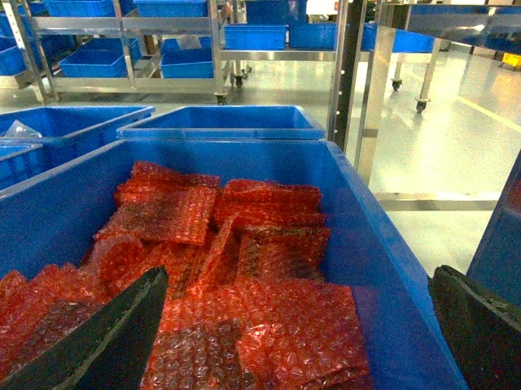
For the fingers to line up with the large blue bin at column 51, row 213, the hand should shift 0.242 m left.
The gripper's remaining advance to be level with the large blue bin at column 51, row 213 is 0.215 m.
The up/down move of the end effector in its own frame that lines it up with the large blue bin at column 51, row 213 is 0.115 m down.
